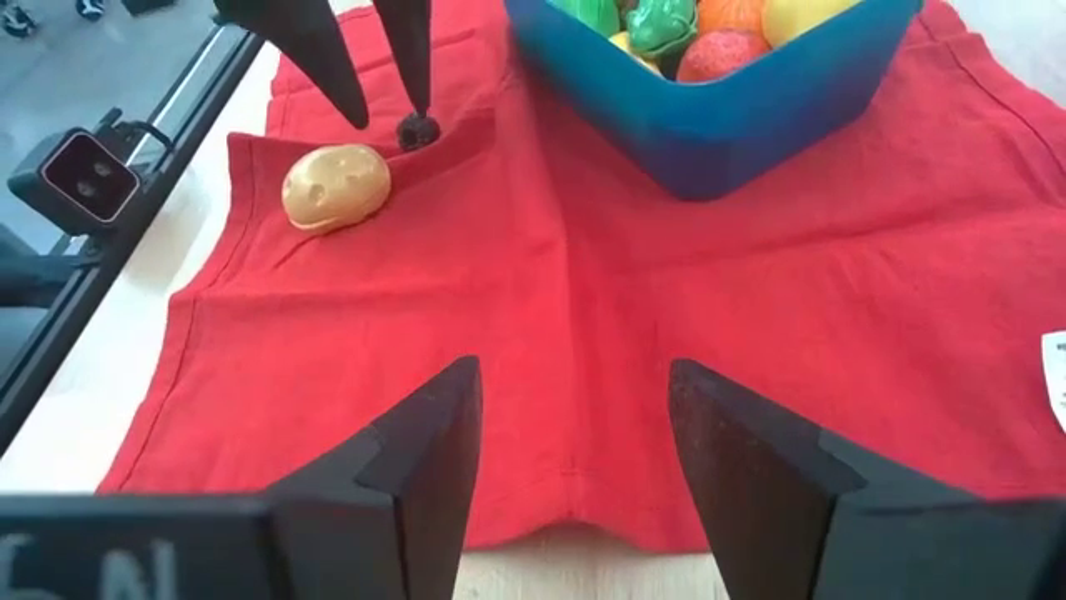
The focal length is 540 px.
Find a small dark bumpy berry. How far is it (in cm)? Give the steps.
Location: (420, 130)
Edge pixels: (398, 138), (435, 123)
Apparent size = sqrt((435 - 398)^2 + (138 - 123)^2) = 40 px
Physical size: about 2.3 cm
Distance from the camera = focal length * physical size / apparent size = 540 * 2.3 / 40 = 31.1 cm
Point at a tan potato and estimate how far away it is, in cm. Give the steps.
Location: (338, 182)
Edge pixels: (284, 202), (387, 170)
Apparent size = sqrt((387 - 284)^2 + (202 - 170)^2) = 108 px
Physical size: about 5.5 cm
Distance from the camera = focal length * physical size / apparent size = 540 * 5.5 / 108 = 27.5 cm
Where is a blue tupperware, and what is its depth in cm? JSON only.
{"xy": [705, 134], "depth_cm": 20.7}
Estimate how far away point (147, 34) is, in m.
2.940
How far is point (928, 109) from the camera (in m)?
0.240
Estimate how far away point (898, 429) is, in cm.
16.4
